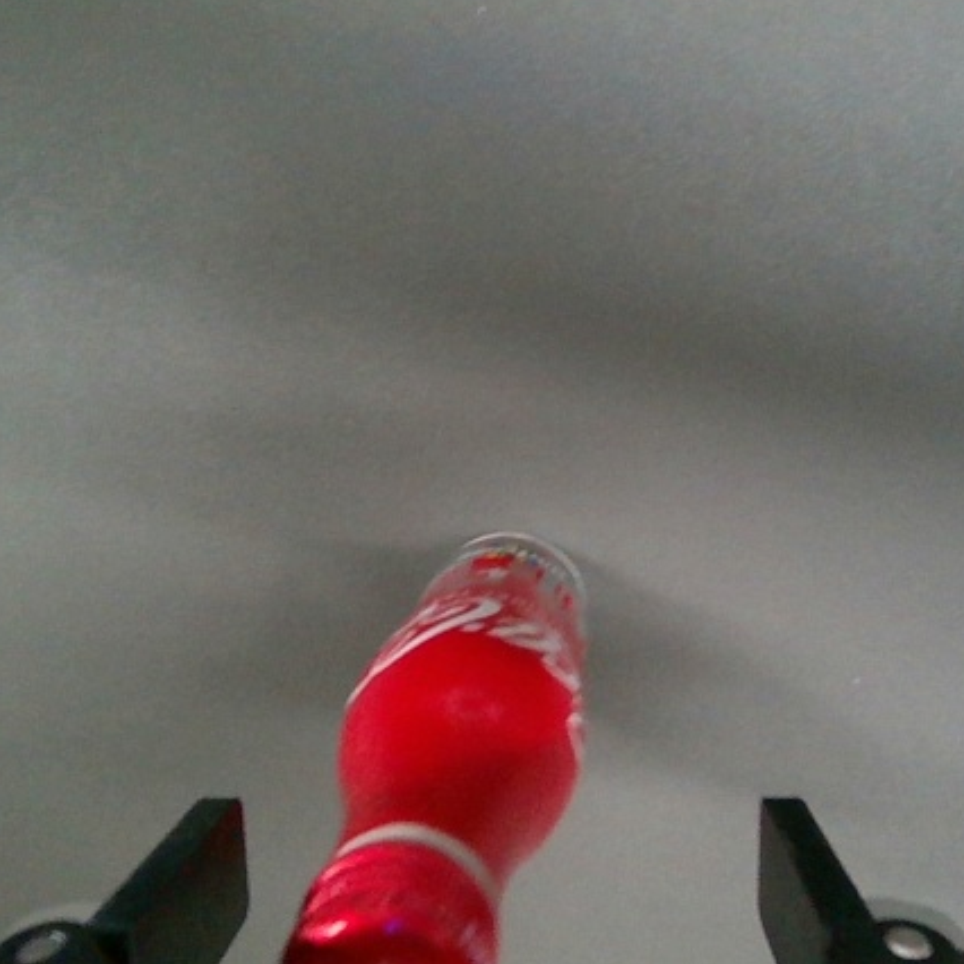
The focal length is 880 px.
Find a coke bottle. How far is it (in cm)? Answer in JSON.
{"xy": [462, 716], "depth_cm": 14.6}
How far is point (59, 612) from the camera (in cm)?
29.3
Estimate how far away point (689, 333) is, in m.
0.273
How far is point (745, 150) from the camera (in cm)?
26.3
